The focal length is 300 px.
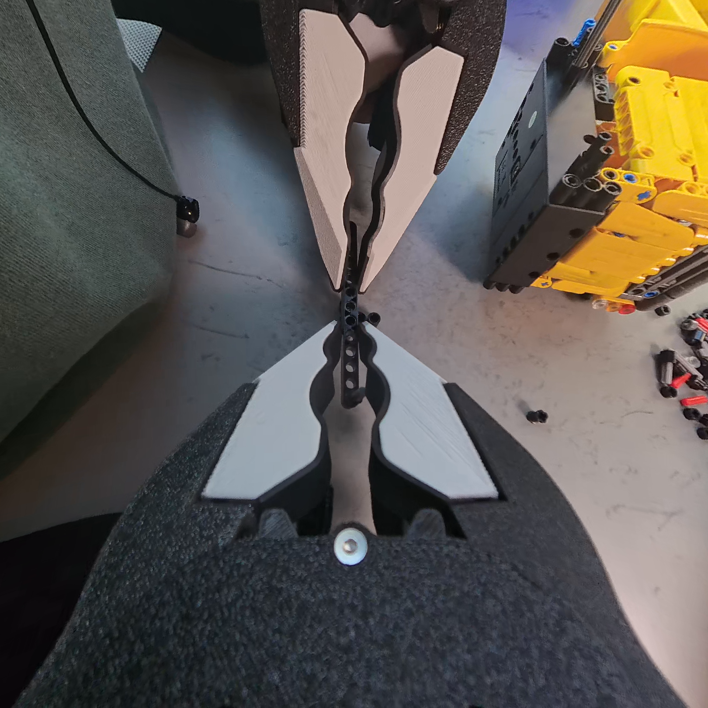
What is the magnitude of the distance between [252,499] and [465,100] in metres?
0.165

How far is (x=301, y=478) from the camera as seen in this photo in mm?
67

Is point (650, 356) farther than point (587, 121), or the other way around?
point (650, 356)

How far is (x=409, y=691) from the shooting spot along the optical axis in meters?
0.038

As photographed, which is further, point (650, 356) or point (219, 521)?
point (650, 356)

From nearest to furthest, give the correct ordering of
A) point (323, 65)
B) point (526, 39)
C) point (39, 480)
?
point (323, 65) → point (39, 480) → point (526, 39)

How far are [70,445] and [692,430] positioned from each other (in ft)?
1.141

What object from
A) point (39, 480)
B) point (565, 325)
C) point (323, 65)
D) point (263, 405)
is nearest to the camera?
point (263, 405)

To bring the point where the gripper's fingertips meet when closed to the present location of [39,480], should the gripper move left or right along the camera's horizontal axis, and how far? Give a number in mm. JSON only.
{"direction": "left", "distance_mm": 142}

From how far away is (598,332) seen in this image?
0.196 m

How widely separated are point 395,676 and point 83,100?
19.9 cm

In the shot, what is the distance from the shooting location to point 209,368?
158 millimetres

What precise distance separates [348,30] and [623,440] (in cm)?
24.5

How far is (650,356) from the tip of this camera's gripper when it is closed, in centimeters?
20.1

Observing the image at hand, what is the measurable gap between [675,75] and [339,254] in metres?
0.201

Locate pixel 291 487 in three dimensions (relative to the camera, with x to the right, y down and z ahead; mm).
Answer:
(-14, 30, 66)

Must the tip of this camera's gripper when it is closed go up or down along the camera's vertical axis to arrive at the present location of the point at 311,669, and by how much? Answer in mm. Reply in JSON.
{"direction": "down", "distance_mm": 56}

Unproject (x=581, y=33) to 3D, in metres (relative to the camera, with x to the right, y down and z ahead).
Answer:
(0.110, -0.156, 0.144)

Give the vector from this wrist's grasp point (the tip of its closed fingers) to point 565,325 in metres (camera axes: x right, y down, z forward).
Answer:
(0.139, -0.004, 0.042)

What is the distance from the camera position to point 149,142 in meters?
0.151

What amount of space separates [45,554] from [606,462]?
273 millimetres

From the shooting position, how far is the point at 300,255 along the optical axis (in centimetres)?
18.3

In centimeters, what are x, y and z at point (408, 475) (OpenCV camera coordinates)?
(1.2, 2.8, 6.7)

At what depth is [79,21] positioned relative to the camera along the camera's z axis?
11.7 centimetres

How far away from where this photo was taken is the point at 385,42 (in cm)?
12.5

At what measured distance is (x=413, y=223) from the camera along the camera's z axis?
0.200 meters

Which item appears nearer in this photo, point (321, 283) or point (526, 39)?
point (321, 283)
